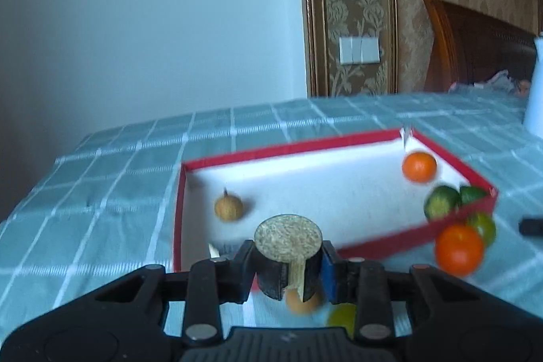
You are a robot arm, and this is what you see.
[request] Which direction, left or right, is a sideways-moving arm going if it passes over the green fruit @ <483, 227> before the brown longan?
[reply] left
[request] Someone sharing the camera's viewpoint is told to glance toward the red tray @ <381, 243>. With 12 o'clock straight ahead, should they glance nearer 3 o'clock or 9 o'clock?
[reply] 3 o'clock
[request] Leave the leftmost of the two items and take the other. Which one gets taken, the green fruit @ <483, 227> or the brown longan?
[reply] the green fruit
